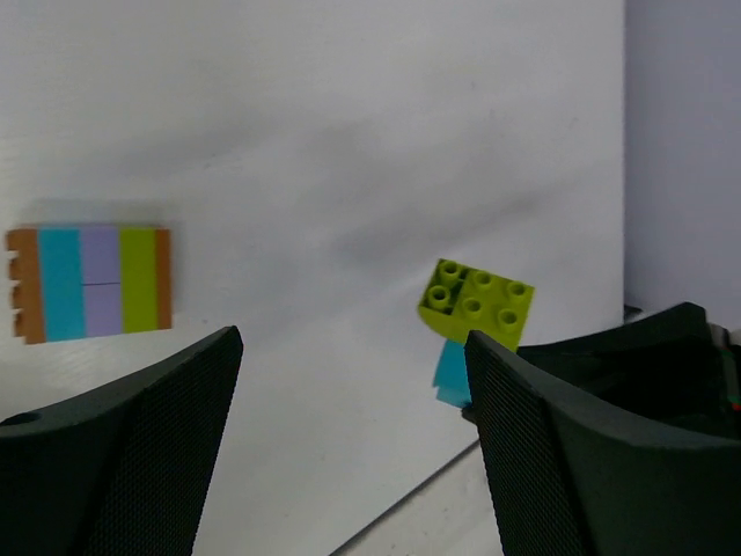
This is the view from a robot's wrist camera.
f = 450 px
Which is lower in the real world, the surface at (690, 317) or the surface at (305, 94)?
the surface at (305, 94)
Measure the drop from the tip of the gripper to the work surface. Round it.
about 21 centimeters
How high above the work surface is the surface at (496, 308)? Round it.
about 20 centimeters
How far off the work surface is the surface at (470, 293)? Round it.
about 19 centimeters
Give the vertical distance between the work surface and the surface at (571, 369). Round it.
about 20 centimeters
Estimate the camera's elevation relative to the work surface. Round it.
about 33 centimeters
